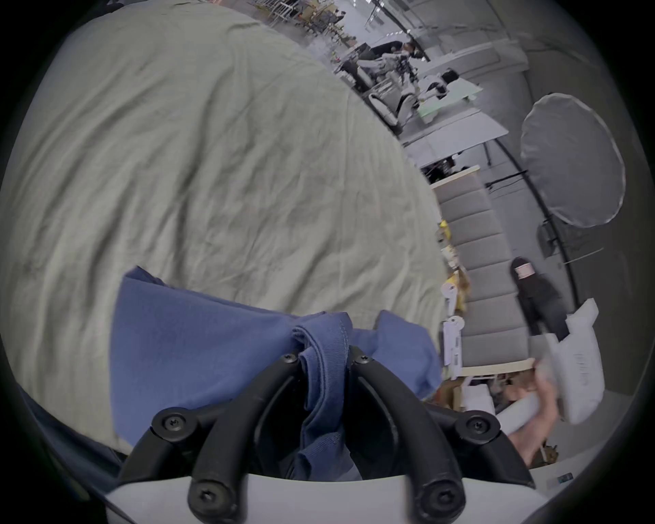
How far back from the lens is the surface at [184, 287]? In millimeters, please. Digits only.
120
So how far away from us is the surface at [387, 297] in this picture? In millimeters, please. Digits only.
323
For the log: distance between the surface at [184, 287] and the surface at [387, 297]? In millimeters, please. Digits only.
296
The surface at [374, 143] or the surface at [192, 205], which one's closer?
surface at [192, 205]
